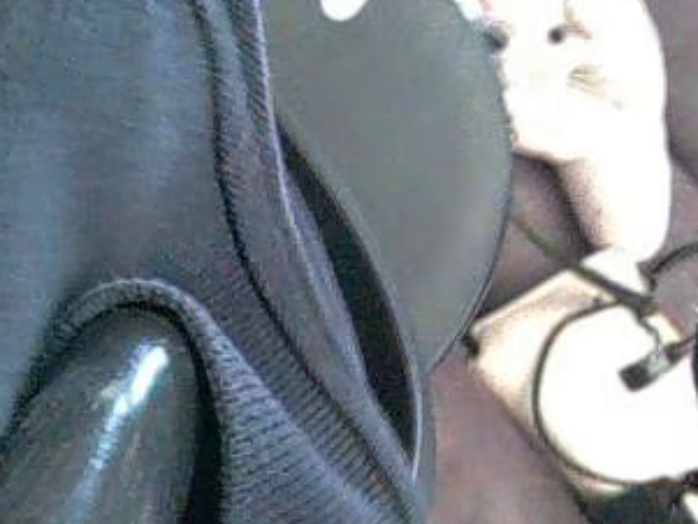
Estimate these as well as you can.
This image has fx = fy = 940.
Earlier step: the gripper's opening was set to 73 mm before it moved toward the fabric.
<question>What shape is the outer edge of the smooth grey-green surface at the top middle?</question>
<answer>Curved and rounded</answer>
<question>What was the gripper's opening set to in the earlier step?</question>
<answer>The gripper's opening was set to 73 mm.</answer>
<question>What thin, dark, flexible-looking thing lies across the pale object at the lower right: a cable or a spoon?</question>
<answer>Cable</answer>
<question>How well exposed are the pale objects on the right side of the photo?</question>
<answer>They are overexposed, with much of their surface washed out to white.</answer>
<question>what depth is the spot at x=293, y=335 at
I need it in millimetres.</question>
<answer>110</answer>
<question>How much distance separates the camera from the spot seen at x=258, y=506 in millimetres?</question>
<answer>94</answer>
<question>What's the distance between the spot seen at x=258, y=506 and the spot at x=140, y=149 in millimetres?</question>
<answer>38</answer>
